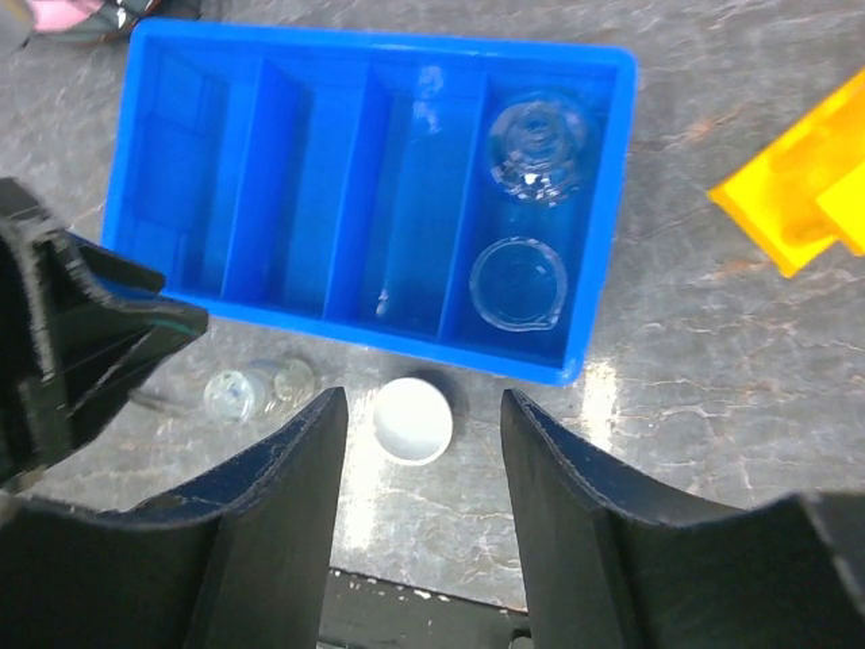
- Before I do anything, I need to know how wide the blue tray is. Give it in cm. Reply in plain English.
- That'd be about 19.3 cm.
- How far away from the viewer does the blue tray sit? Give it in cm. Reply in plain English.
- About 33.7 cm from the camera.
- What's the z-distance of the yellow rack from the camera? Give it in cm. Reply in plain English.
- About 34.1 cm.
